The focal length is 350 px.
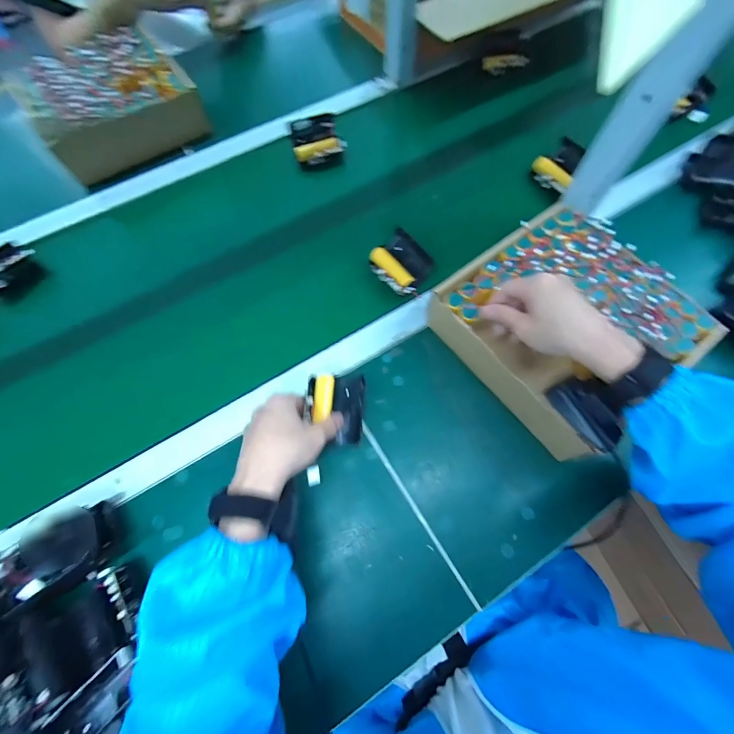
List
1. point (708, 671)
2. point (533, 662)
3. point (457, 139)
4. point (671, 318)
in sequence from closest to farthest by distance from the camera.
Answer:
point (708, 671) < point (533, 662) < point (671, 318) < point (457, 139)

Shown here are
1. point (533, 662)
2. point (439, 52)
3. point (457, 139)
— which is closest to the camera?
point (533, 662)

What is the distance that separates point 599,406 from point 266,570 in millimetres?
300

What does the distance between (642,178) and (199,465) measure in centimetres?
81.6

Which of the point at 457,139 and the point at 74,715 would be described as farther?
the point at 457,139

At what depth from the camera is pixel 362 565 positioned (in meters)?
0.371

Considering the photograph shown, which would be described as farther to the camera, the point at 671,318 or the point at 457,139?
the point at 457,139

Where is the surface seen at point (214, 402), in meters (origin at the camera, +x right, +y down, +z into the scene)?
(-0.346, 0.081, 0.788)

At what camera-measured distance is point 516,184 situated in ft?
2.571

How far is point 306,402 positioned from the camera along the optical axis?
1.266 ft

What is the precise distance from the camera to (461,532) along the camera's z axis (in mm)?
385

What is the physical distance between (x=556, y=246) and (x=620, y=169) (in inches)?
4.90

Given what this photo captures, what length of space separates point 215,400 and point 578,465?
0.698 metres

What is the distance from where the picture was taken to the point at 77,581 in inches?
13.47

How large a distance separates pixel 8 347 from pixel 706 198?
107.3 cm

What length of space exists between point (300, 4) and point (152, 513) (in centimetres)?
104.8

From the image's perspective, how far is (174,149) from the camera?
609mm

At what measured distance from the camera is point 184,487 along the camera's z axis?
15.72 inches

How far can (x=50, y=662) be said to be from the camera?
30.7 cm

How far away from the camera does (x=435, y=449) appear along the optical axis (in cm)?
41.9

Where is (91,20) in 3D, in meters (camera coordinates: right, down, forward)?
(-0.492, -0.619, 0.622)

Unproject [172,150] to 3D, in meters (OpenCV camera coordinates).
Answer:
(-0.340, -0.378, 0.608)

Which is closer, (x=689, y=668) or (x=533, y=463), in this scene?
(x=689, y=668)
